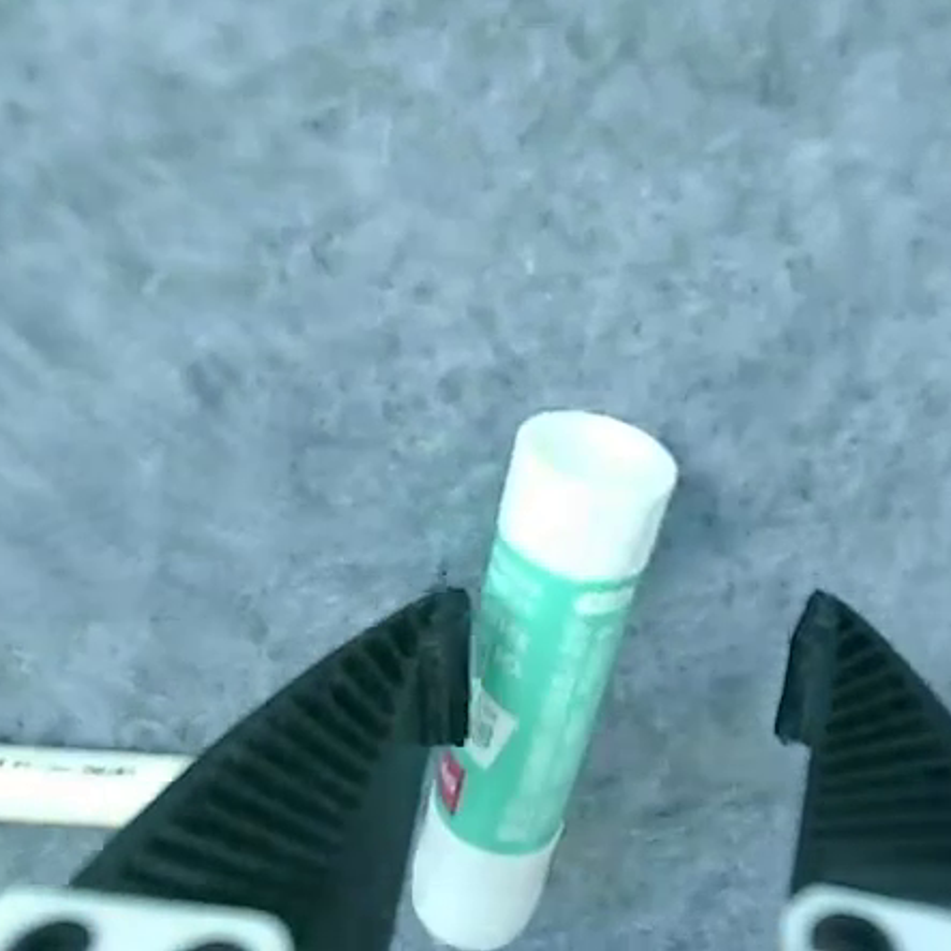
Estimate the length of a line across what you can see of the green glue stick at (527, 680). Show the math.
Physical span: about 1.8 cm
Edges: (468, 661), (599, 703)
Span in the image = sqrt((599 - 468)^2 + (703 - 661)^2) = 138 px
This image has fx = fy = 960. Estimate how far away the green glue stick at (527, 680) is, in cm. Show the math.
Depth = focal length * physical span / span in the image = 960 * 1.8 / 138 = 12.5 cm
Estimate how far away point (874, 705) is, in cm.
10.4
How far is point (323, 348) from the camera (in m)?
0.119
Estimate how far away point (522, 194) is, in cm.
11.1
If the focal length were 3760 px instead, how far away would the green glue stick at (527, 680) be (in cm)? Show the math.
Depth = focal length * physical span / span in the image = 3760 * 1.8 / 138 = 49.0 cm
